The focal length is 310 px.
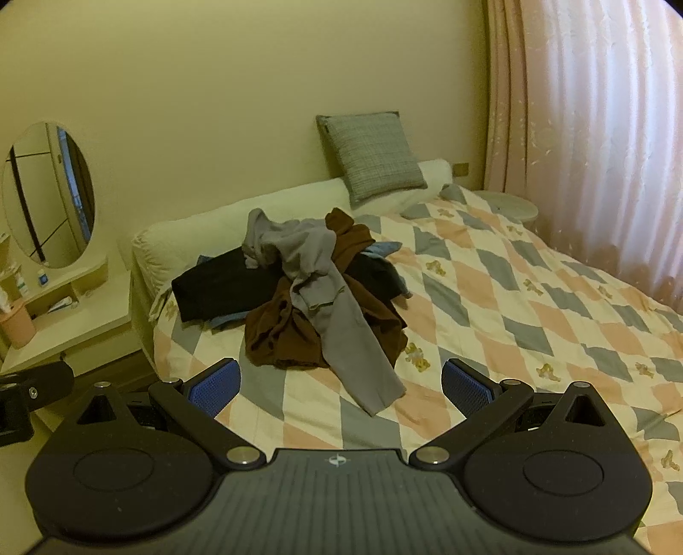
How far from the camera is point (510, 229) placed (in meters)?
1.157

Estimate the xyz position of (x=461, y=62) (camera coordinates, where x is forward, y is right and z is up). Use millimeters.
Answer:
(1469, 747, 1352)

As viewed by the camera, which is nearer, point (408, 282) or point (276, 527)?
point (276, 527)

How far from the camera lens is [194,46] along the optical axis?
831mm

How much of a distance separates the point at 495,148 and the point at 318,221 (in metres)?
1.509

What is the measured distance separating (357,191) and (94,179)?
40.73 inches

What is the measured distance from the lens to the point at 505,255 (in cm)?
100.5

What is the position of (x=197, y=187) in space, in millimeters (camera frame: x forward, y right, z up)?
(1092, -539, 379)

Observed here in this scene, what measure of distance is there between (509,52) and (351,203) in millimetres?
1439

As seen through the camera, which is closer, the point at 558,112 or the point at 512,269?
the point at 512,269

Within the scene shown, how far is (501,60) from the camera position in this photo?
1.374 m

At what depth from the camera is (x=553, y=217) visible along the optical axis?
1.589 metres

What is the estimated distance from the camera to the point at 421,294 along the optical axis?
872 millimetres

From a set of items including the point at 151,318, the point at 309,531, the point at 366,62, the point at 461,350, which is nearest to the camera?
the point at 309,531

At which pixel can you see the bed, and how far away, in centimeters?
(512,299), 87.0 centimeters

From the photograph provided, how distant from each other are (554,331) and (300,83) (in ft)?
4.255

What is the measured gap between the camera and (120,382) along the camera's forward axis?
1.033m

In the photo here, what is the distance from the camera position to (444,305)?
2.789 feet
